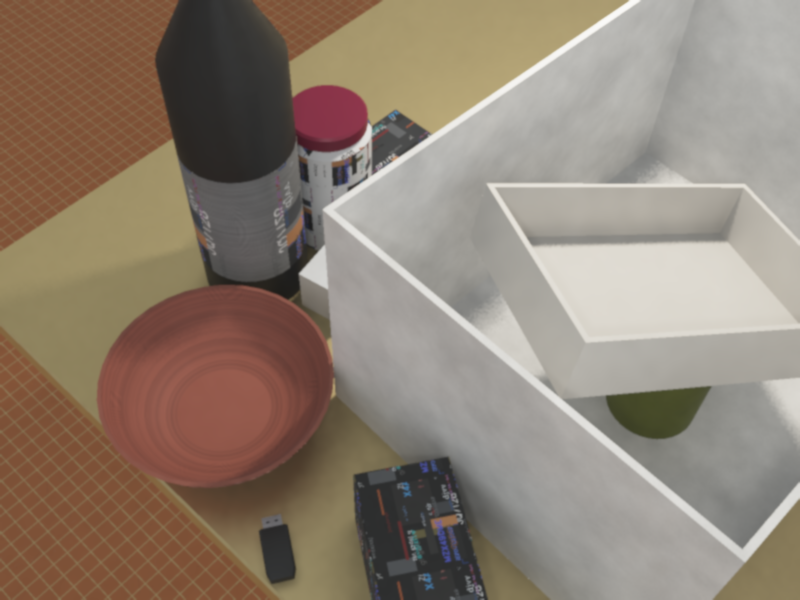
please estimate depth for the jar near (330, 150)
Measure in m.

0.719 metres

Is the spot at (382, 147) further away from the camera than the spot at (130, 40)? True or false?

False

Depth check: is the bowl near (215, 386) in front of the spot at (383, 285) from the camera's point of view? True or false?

False

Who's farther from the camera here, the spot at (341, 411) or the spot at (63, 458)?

The spot at (63, 458)

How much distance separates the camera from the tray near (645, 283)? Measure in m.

0.659 metres

